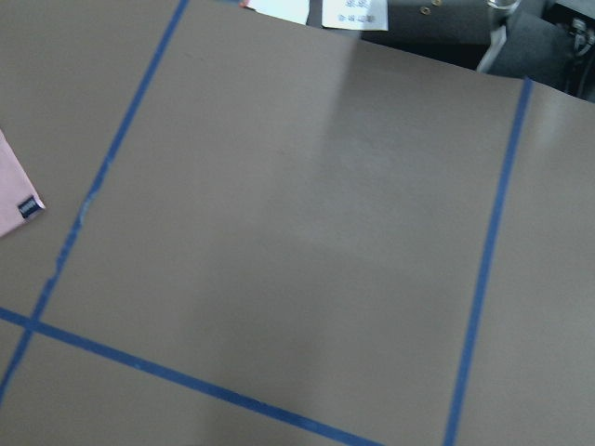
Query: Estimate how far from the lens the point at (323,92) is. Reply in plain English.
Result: About 18.7 inches.
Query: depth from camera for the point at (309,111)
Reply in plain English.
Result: Estimated at 18.5 inches.
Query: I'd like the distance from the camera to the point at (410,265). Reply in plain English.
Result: I'd say 16.7 inches.
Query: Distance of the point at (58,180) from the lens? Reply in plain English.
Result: The depth is 17.8 inches.
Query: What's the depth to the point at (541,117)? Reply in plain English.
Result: Approximately 18.2 inches.
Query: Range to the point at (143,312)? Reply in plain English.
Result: About 16.3 inches from the camera.
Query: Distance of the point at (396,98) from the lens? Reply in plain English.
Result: 18.5 inches or so.
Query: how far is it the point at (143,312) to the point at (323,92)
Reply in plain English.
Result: It comes to 11.7 inches.
